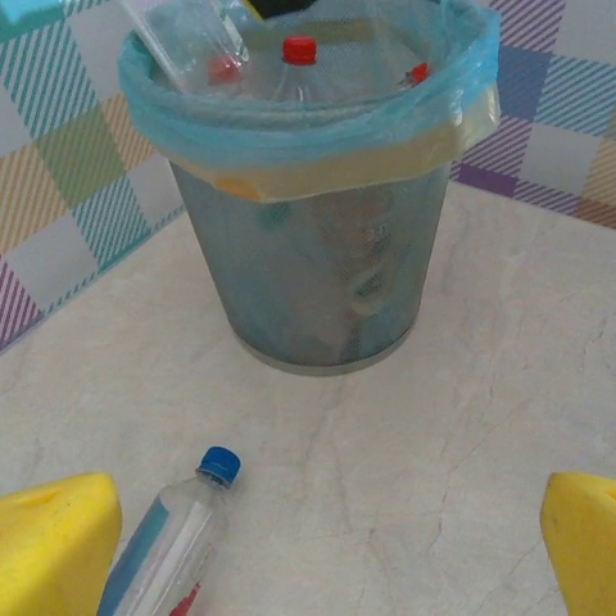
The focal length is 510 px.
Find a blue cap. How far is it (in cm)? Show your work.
Pixel: (221, 462)
Endpoints: (204, 456), (238, 473)
Span in the image = sqrt((238 - 204)^2 + (473 - 456)^2) = 38 px
Physical span ≈ 3.1 cm
Distance = focal length * physical span / span in the image = 510 * 3.1 / 38 = 41.6 cm
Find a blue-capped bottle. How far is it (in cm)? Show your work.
Pixel: (155, 580)
Endpoints: (142, 523), (213, 553)
Span in the image = sqrt((213 - 142)^2 + (553 - 523)^2) = 77 px
Physical span ≈ 5.5 cm
Distance = focal length * physical span / span in the image = 510 * 5.5 / 77 = 36.4 cm
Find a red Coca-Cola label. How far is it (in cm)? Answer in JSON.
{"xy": [193, 597], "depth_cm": 34.5}
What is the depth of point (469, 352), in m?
0.512
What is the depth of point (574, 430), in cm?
44.9
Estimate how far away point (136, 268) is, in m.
0.620
